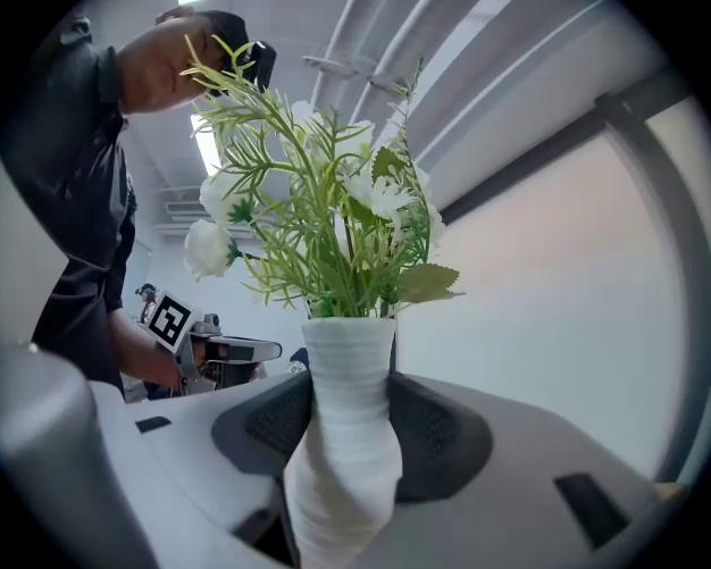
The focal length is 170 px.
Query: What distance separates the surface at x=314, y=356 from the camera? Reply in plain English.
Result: The z-distance from the camera to the surface at x=314, y=356 is 9 cm.
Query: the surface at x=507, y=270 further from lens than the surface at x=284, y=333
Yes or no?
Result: No.
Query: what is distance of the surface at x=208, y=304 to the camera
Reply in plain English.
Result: The z-distance from the camera to the surface at x=208, y=304 is 227 cm.
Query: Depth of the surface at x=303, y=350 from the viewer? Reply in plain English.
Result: From the viewpoint of this photo, the surface at x=303, y=350 is 223 cm away.
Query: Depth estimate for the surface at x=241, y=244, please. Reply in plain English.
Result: From the lens, the surface at x=241, y=244 is about 270 cm away.
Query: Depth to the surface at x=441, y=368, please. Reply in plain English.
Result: Measured from the camera, the surface at x=441, y=368 is 89 cm away.
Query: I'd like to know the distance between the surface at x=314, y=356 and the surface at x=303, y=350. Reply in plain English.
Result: The segment joining the surface at x=314, y=356 and the surface at x=303, y=350 has a length of 242 cm.
